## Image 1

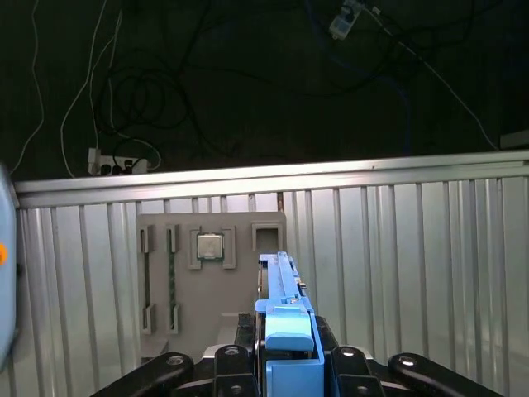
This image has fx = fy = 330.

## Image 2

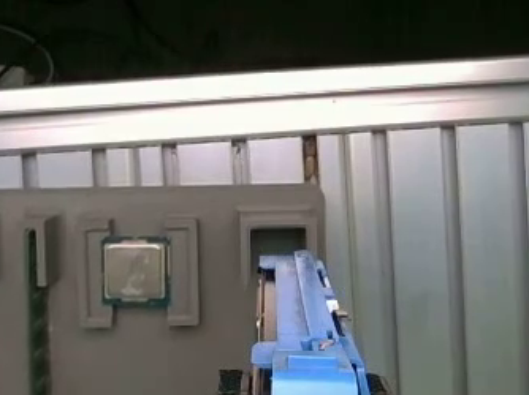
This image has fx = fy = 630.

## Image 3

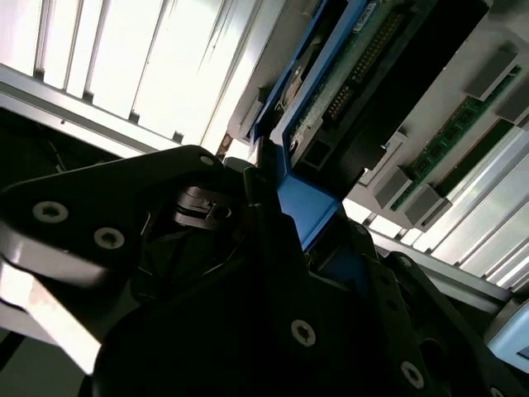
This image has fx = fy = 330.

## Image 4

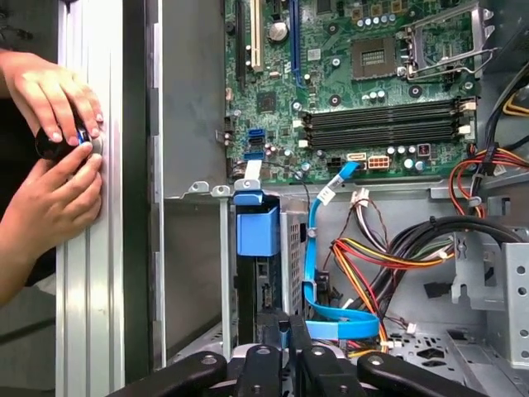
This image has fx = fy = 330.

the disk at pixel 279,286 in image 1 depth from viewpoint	17.1 cm
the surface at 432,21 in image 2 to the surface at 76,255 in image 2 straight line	99.5 cm
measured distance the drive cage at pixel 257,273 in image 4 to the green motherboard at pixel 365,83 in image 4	22.5 cm
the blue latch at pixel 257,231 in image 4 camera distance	20.3 cm
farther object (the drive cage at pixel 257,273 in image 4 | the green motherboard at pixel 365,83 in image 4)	The green motherboard
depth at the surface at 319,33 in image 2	116.6 cm
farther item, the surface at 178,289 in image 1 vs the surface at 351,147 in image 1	The surface at 351,147 in image 1
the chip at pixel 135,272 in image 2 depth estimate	34.1 cm
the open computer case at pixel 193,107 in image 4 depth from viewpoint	30.7 cm
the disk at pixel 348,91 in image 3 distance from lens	11.3 cm
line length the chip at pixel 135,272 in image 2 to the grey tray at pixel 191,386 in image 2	7.4 cm
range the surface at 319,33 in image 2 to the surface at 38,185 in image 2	89.5 cm
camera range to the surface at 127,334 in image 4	21.1 cm
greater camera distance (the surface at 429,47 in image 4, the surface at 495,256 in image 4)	The surface at 429,47 in image 4
